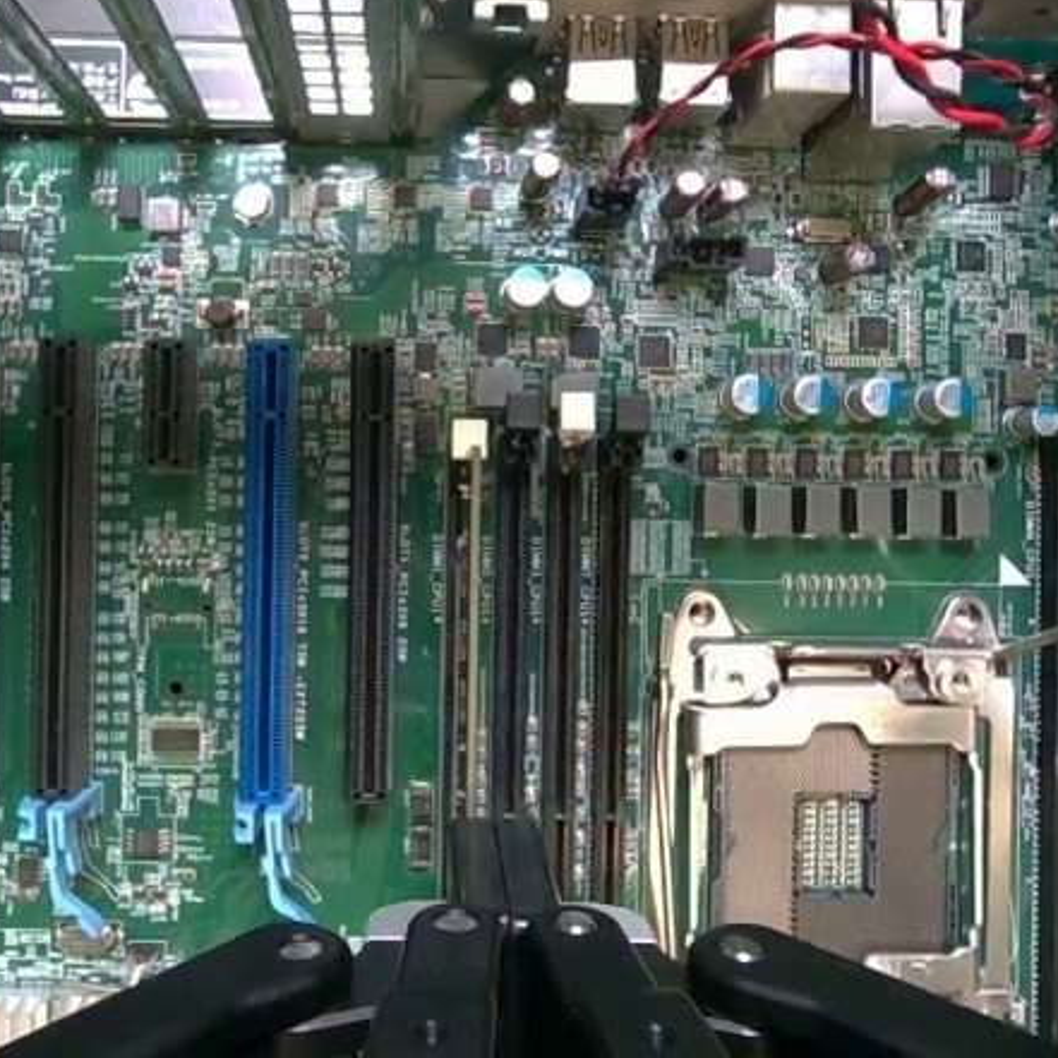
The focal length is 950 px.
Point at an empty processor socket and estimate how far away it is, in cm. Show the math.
Location: (836, 807)
Edges: (651, 800), (1013, 803)
Size in pixels = √((1013 - 651)² + (803 - 800)²) = 362 px
Actual size ≈ 7.7 cm
Distance from the camera = focal length × actual size / size in pixels = 950 × 7.7 / 362 = 20.2 cm
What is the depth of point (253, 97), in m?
0.182
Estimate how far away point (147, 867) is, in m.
0.192
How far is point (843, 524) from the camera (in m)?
0.194
